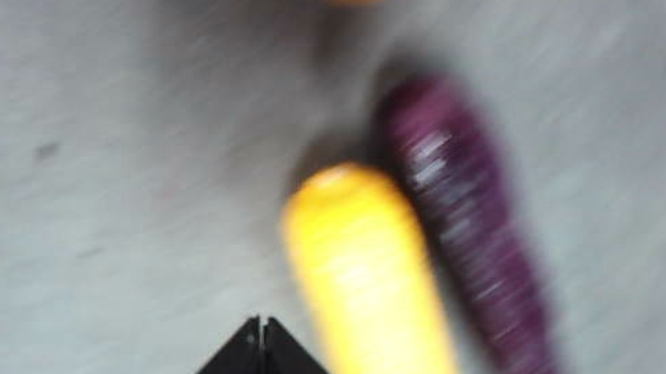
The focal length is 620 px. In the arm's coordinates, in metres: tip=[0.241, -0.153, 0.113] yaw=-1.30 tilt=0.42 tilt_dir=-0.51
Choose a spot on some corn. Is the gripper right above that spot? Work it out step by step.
Corn: pixel (376, 301)
Spot straight below the gripper: (179, 267)
Offset right in the picture ≈ 0.062 m
Offset up in the picture ≈ -0.010 m
Picture right, in the arm's axes = (cos(yaw), sin(yaw)) = (cos(-1.30), sin(-1.30)) = (0.267, -0.964)
Picture up, in the arm's axes = (-sin(yaw), cos(yaw)) = (0.964, 0.267)
Move = offset right * picture right + offset up * picture up = 0.062 * (0.267, -0.964) + (-0.010) * (0.964, 0.267) = (0.007, -0.062) m
Target = tip + move = (0.241, -0.153) + (0.007, -0.062) = (0.248, -0.215) m
Distance to move = sqrt(0.007^2 + (-0.062)^2) = 0.062 m
Lined up (within 0.02 m)? 0.062 >= 0.02, so no
